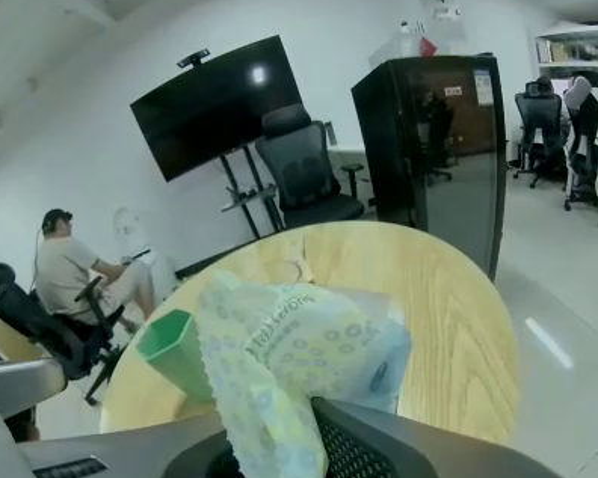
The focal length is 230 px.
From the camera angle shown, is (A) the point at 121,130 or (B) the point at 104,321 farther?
(A) the point at 121,130

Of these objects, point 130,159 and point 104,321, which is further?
point 130,159

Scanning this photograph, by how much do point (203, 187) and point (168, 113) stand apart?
3.832 ft

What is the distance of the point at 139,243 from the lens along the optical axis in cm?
333.1

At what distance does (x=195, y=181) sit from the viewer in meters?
3.218

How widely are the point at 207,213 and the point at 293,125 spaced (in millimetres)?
1911

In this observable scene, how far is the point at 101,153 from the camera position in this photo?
2825 millimetres

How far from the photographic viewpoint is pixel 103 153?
283.1 centimetres

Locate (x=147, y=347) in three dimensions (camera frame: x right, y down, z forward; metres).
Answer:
(-0.305, 0.203, 0.369)

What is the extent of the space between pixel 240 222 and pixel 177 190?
106.0 cm

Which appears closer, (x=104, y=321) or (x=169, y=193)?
(x=104, y=321)

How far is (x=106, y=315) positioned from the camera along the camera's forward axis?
1753 millimetres

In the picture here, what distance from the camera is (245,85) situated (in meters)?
2.293

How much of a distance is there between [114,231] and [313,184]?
3.281 meters

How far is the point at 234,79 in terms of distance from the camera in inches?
89.01

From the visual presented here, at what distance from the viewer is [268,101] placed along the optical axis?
2.372 metres

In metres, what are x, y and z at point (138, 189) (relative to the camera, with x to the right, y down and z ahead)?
(-2.399, -0.843, 3.097)

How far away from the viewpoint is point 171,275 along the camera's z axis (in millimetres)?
3454

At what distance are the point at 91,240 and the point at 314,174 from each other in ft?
12.456

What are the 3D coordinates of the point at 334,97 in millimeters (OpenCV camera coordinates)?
(495, -2045, 3137)

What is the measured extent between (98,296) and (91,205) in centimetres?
218.4
